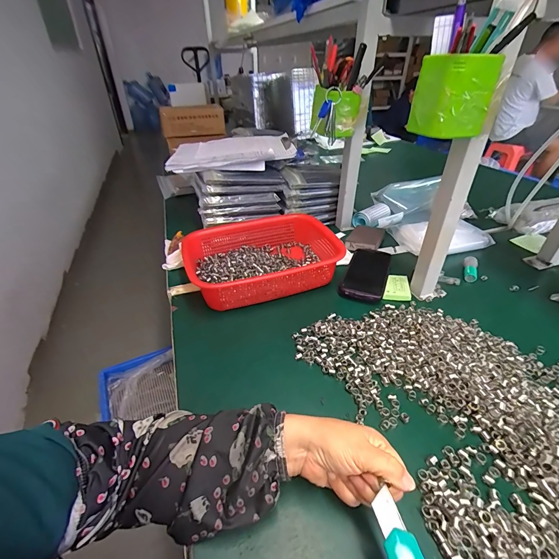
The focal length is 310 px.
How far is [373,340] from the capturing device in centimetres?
46.6

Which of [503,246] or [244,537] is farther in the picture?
[503,246]

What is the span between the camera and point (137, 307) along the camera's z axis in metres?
2.058

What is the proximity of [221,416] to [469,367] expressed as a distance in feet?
1.080

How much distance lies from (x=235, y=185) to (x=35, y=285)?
4.525 ft

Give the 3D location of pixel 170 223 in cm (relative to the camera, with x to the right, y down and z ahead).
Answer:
(-40.2, -20.5, 112.2)

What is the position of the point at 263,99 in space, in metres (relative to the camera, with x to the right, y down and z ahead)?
(-0.103, -1.179, 2.006)

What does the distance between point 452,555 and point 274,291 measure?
1.276 feet

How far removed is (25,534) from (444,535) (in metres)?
0.329

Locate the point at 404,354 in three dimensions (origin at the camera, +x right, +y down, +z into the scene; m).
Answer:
(0.181, 0.109, 0.441)

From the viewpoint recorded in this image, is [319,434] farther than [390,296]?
No

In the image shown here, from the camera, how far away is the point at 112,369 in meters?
1.148

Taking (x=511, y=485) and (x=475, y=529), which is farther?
(x=511, y=485)

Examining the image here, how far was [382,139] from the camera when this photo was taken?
1.733 metres

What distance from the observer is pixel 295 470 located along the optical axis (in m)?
0.290

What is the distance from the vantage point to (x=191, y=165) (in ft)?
2.315

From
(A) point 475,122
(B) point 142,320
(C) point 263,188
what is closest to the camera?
(A) point 475,122

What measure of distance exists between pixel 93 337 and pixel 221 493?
1.895 metres

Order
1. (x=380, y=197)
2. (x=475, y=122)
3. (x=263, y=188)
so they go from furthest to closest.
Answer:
1. (x=380, y=197)
2. (x=263, y=188)
3. (x=475, y=122)

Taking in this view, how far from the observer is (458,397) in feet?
1.265

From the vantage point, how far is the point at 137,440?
296 millimetres

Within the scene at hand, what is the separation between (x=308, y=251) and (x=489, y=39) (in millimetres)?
437

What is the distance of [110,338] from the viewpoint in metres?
1.861
